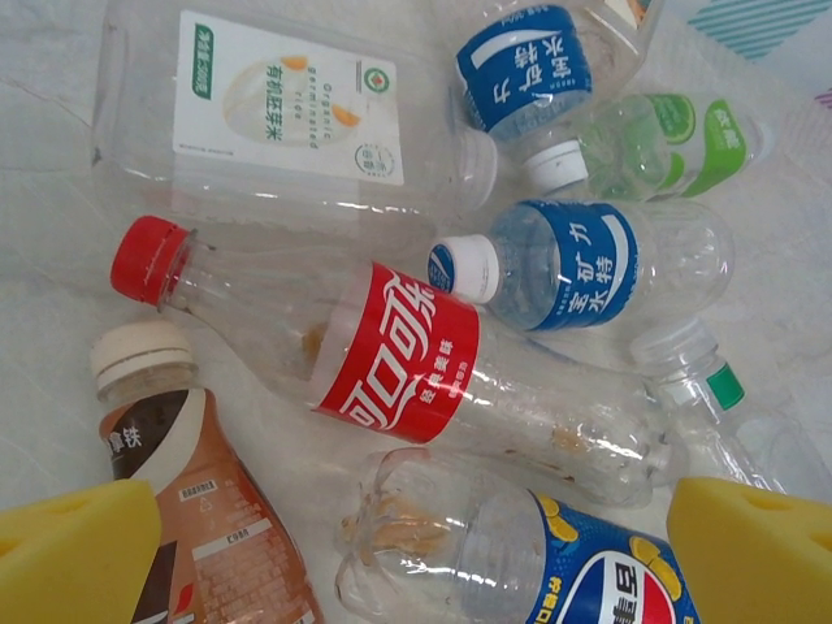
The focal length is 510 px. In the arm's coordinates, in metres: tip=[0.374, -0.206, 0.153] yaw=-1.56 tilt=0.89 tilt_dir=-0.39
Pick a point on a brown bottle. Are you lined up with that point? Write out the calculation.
Brown bottle: pixel (195, 507)
Going straight down, the gripper lands at: (273, 501)
Error right in the picture ≈ -0.032 m
Error up in the picture ≈ -0.002 m
Picture right, in the arm's axes = (cos(yaw), sin(yaw)) = (cos(-1.56), sin(-1.56)) = (0.011, -1.000)
Picture up, in the arm's axes = (-sin(yaw), cos(yaw)) = (1.000, 0.011)
Move = error right × picture right + error up × picture up = -0.032 × (0.011, -1.000) + (-0.002) × (1.000, 0.011) = (-0.002, 0.032) m
New position = tip + move = (0.374, -0.206) + (-0.002, 0.032) = (0.372, -0.174) m
Distance to move = √((-0.002)² + 0.032²) = 0.032 m
Lined up (within 0.02 m)? 0.032 ≥ 0.02, so no
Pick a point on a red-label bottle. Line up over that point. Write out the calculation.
Red-label bottle: pixel (397, 351)
Going straight down, the gripper lands at: (273, 501)
Error right in the picture ≈ 0.026 m
Error up in the picture ≈ 0.049 m
Picture right, in the arm's axes = (cos(yaw), sin(yaw)) = (cos(-1.56), sin(-1.56)) = (0.011, -1.000)
Picture up, in the arm's axes = (-sin(yaw), cos(yaw)) = (1.000, 0.011)
Move = error right × picture right + error up × picture up = 0.026 × (0.011, -1.000) + 0.049 × (1.000, 0.011) = (0.049, -0.025) m
New position = tip + move = (0.374, -0.206) + (0.049, -0.025) = (0.423, -0.231) m
Distance to move = √(0.049² + (-0.025)²) = 0.055 m
Lined up before moving (within 0.02 m)? 0.055 ≥ 0.02, so no
